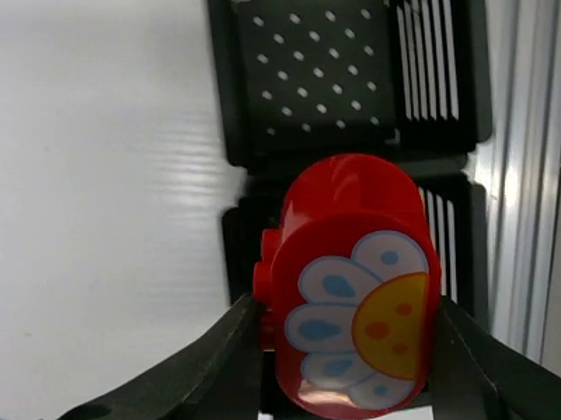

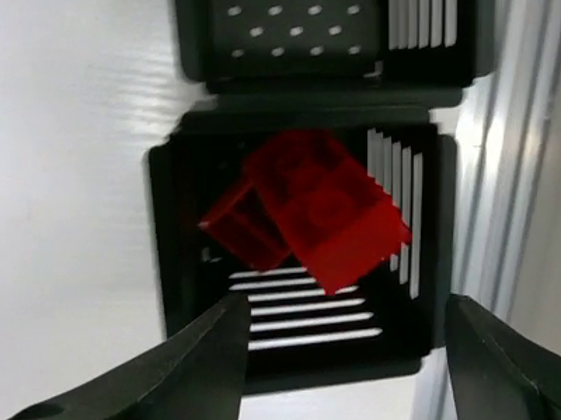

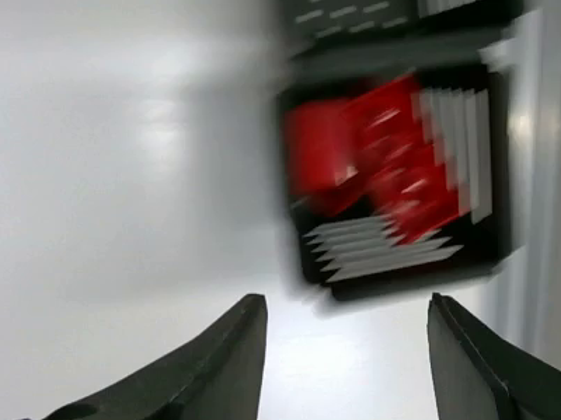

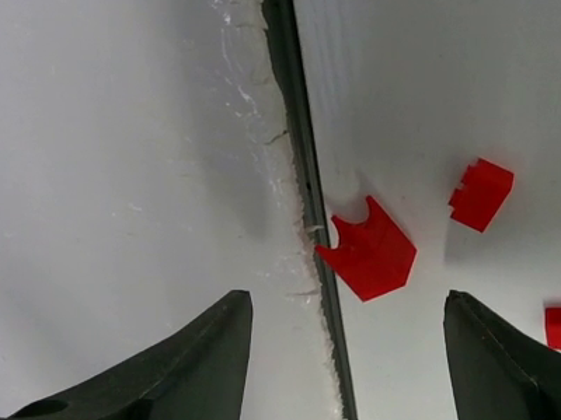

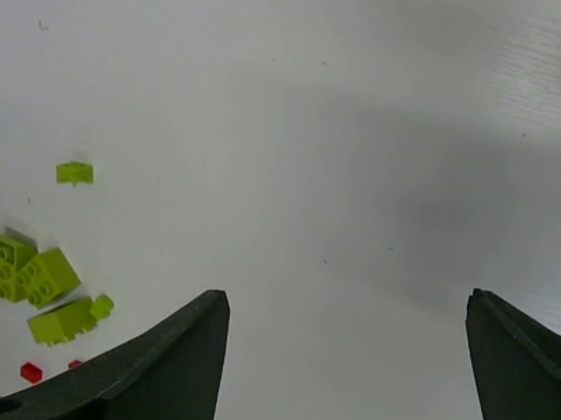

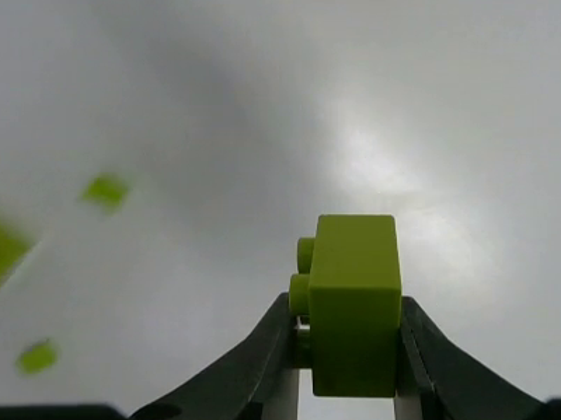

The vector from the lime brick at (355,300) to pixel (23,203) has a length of 22.5 cm.
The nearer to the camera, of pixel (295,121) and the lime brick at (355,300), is the lime brick at (355,300).
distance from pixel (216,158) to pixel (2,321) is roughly 13.9 cm
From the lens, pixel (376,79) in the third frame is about 22.4 cm away.
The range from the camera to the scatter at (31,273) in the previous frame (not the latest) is 41.5 cm.
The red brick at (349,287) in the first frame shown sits 12.5 cm from the camera.
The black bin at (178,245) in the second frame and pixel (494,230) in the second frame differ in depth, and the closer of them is the black bin at (178,245) in the second frame.
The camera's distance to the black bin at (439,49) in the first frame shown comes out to 19.6 cm.
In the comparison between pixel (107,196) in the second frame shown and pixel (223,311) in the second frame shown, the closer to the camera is pixel (223,311) in the second frame shown.
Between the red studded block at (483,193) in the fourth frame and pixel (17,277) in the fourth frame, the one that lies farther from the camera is pixel (17,277) in the fourth frame.
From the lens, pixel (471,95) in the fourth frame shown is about 12.5 cm away.
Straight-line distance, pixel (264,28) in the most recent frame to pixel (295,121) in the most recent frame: 4.6 cm.
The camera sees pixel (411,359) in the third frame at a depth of 32.5 cm.
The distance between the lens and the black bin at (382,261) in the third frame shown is 21.5 cm.
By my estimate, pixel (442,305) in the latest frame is 29.5 cm from the camera.
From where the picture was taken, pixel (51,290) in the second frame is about 26.5 cm away.
